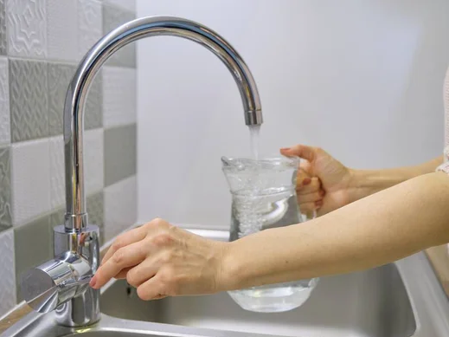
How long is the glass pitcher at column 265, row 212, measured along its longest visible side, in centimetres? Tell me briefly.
The overall length of the glass pitcher at column 265, row 212 works out to 19.9cm.
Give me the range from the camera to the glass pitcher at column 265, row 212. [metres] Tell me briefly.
The camera is separated from the glass pitcher at column 265, row 212 by 1.219m.
